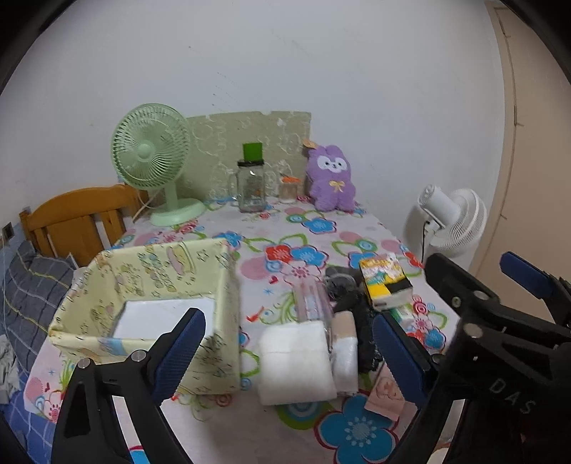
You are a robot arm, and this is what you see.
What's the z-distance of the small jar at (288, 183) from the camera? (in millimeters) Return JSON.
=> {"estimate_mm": 601}
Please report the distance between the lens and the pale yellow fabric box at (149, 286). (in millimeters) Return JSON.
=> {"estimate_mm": 259}
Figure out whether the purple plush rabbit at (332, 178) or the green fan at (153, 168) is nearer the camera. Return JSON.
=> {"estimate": "green fan"}
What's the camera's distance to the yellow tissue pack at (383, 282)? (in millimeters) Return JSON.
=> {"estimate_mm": 226}
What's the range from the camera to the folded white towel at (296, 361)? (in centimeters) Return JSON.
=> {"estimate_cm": 19.3}
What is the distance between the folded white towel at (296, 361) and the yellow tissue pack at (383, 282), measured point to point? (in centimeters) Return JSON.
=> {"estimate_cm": 12.6}
